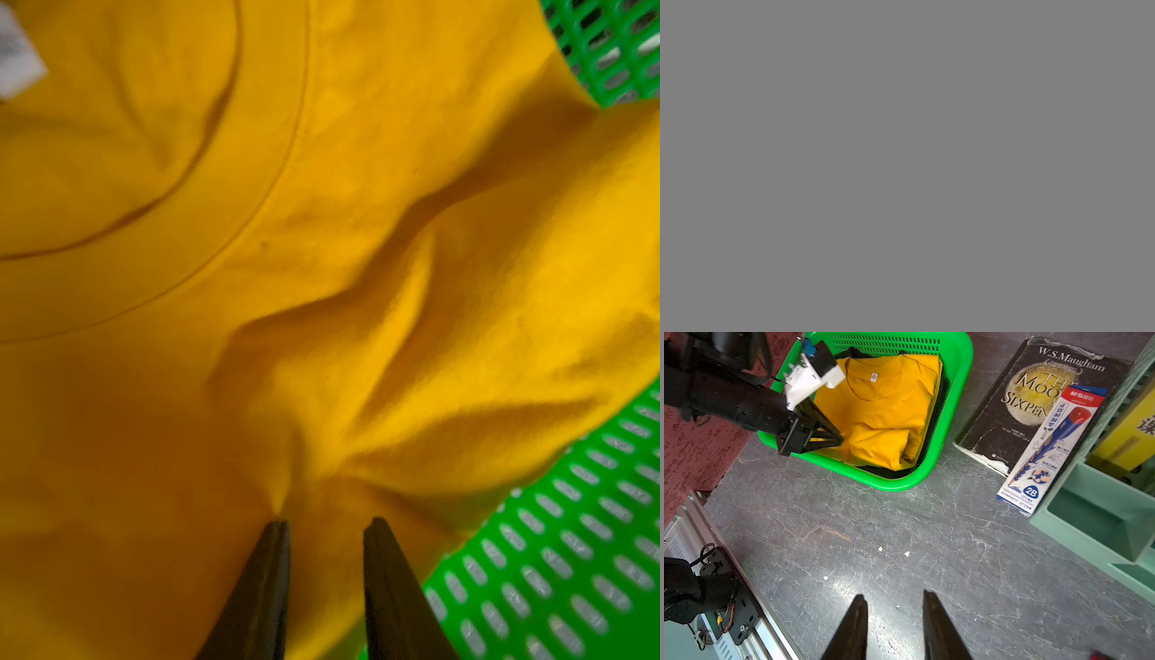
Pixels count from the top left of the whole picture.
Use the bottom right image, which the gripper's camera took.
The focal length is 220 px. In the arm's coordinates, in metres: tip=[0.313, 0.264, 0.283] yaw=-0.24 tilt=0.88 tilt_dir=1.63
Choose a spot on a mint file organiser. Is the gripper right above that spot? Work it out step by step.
Mint file organiser: at (1126, 509)
Spot straight below the gripper: (953, 583)
Gap right in the picture: about 0.204 m
Gap up in the picture: about 0.076 m
Picture right, in the arm's axes = (cos(yaw), sin(yaw)) = (cos(-0.24), sin(-0.24)) = (0.971, -0.238)
Picture up, in the arm's axes = (-sin(yaw), cos(yaw)) = (0.238, 0.971)
Move = gap right * picture right + gap up * picture up = 0.204 * (0.971, -0.238) + 0.076 * (0.238, 0.971) = (0.216, 0.025) m
New position = tip + move = (0.313, 0.264) + (0.216, 0.025) = (0.529, 0.289) m
Length of the move = sqrt(0.216^2 + 0.025^2) = 0.217 m
Lined up (within 0.02 m)? 0.217 >= 0.02, so no
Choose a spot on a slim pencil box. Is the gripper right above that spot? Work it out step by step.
Slim pencil box: at (1052, 440)
Spot straight below the gripper: (953, 583)
Gap right in the picture: about 0.153 m
Gap up in the picture: about 0.172 m
Picture right, in the arm's axes = (cos(yaw), sin(yaw)) = (cos(-0.24), sin(-0.24)) = (0.971, -0.238)
Picture up, in the arm's axes = (-sin(yaw), cos(yaw)) = (0.238, 0.971)
Move = gap right * picture right + gap up * picture up = 0.153 * (0.971, -0.238) + 0.172 * (0.238, 0.971) = (0.189, 0.131) m
New position = tip + move = (0.313, 0.264) + (0.189, 0.131) = (0.502, 0.395) m
Length of the move = sqrt(0.189^2 + 0.131^2) = 0.230 m
Lined up (within 0.02 m)? 0.230 >= 0.02, so no
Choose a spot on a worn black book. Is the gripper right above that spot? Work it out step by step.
Worn black book: at (1034, 388)
Spot straight below the gripper: (953, 583)
Gap right in the picture: about 0.154 m
Gap up in the picture: about 0.270 m
Picture right, in the arm's axes = (cos(yaw), sin(yaw)) = (cos(-0.24), sin(-0.24)) = (0.971, -0.238)
Picture up, in the arm's axes = (-sin(yaw), cos(yaw)) = (0.238, 0.971)
Move = gap right * picture right + gap up * picture up = 0.154 * (0.971, -0.238) + 0.270 * (0.238, 0.971) = (0.214, 0.226) m
New position = tip + move = (0.313, 0.264) + (0.214, 0.226) = (0.527, 0.490) m
Length of the move = sqrt(0.214^2 + 0.226^2) = 0.311 m
Lined up (within 0.02 m)? 0.311 >= 0.02, so no
